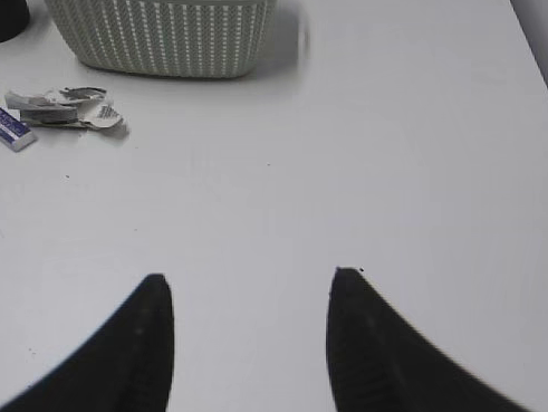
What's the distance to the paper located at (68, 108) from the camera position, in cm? 44.4 cm from the camera.
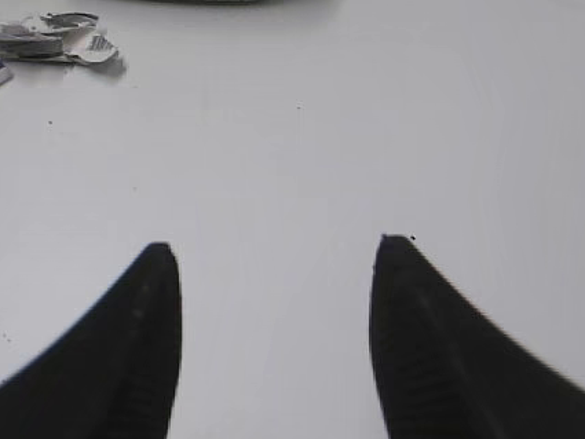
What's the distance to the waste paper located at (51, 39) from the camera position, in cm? 43.9 cm from the camera.
